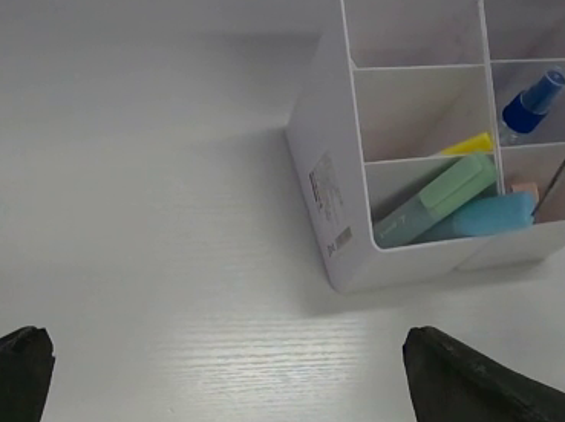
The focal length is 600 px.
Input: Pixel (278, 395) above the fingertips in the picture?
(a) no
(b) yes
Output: (a)
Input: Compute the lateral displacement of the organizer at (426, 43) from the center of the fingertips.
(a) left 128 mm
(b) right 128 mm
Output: (b)
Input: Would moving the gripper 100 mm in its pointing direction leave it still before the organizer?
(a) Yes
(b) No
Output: (a)
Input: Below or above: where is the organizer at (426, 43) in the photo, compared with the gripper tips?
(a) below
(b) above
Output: (b)
